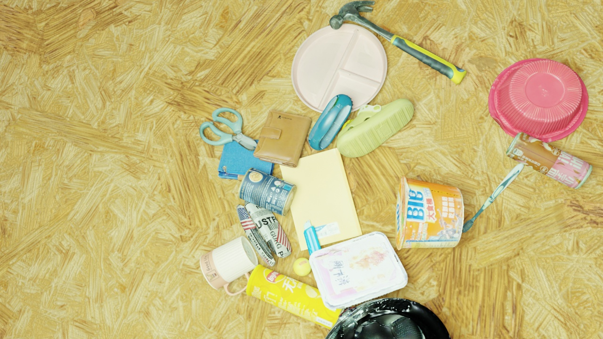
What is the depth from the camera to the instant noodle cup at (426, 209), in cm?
86.9
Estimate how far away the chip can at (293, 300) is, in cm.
92.9
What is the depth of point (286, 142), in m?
0.995
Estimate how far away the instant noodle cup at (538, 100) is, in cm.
89.6
